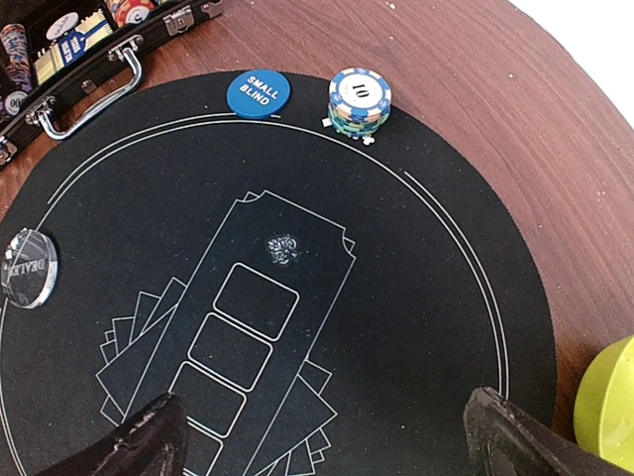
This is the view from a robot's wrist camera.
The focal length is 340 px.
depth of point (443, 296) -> ~20.5 cm
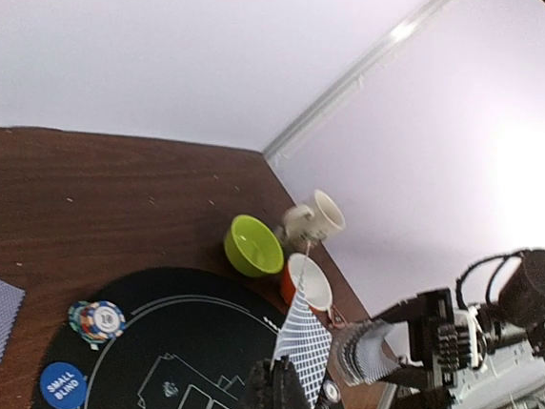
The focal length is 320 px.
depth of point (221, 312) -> ~44.7 cm
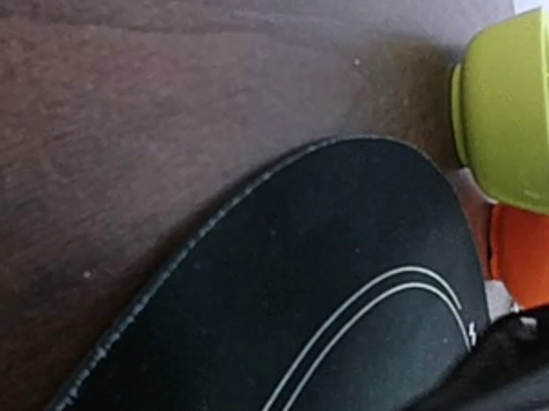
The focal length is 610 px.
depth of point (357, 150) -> ~18.0 cm
